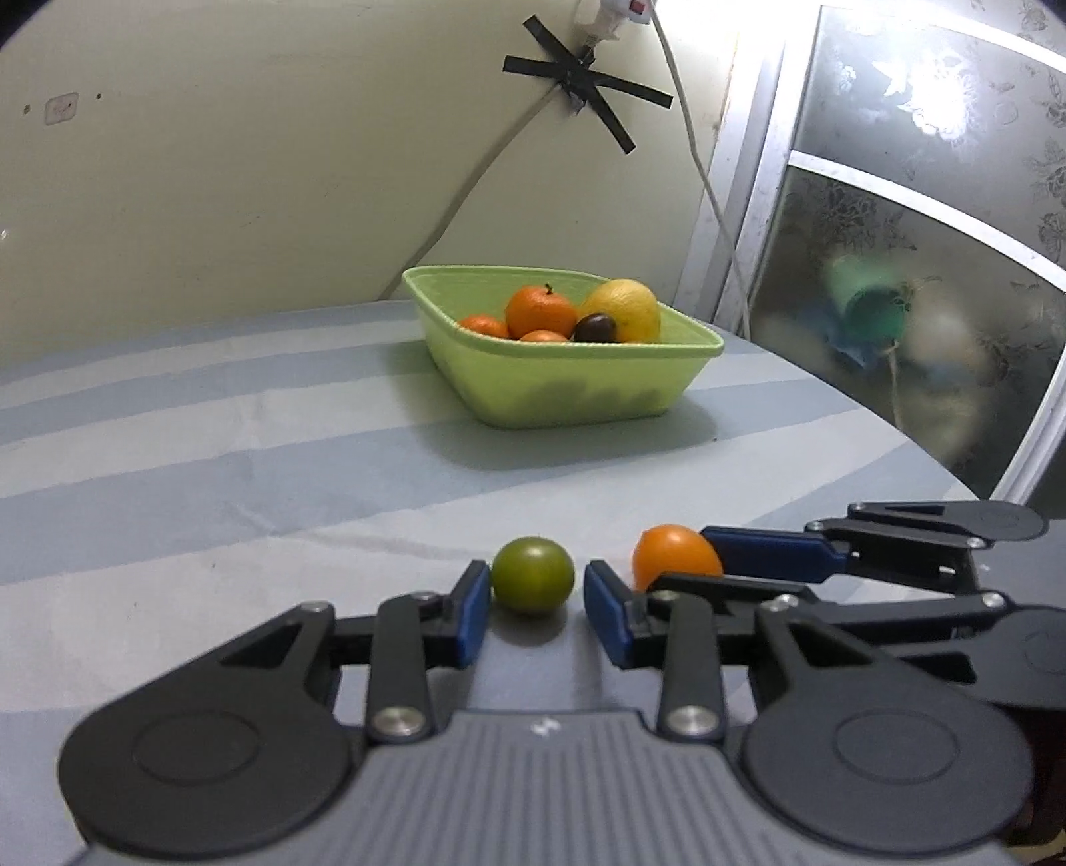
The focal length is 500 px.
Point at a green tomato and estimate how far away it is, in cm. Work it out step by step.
Location: (533, 583)
Edge pixels: (533, 536), (533, 615)
Size in pixels = 615 - 536 = 79 px
Actual size ≈ 2.5 cm
Distance from the camera = focal length × actual size / size in pixels = 500 × 2.5 / 79 = 15.8 cm
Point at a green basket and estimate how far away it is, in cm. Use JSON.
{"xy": [566, 394], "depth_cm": 24.7}
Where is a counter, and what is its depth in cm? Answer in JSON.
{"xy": [200, 427], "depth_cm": 20.9}
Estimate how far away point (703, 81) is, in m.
0.481
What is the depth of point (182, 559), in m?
0.143
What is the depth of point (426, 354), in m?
0.328
